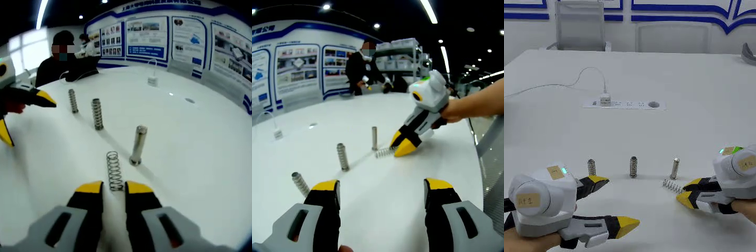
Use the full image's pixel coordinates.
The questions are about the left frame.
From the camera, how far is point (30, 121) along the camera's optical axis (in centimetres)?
21.0

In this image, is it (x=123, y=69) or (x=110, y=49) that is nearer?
(x=123, y=69)

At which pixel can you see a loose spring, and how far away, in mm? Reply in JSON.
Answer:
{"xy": [114, 170], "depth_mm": 130}

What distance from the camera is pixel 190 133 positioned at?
200mm

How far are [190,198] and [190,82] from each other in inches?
31.49

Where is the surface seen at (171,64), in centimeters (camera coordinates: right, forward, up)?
(82.9, 160.6, 107.6)

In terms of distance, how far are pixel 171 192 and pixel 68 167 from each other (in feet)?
0.452

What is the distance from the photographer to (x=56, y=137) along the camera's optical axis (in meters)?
0.172

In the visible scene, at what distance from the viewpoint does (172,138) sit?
0.185 meters

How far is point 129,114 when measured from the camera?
0.242 m

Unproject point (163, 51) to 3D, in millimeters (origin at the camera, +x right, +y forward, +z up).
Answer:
(780, 1761, 1493)

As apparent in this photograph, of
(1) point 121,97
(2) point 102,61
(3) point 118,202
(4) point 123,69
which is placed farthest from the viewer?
(2) point 102,61

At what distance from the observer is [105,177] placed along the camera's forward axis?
12.4cm

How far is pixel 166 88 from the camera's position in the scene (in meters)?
0.422

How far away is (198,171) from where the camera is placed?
0.131 metres

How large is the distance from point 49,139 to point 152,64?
249.7 cm

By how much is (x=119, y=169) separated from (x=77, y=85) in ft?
1.422

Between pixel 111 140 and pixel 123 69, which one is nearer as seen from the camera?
pixel 111 140
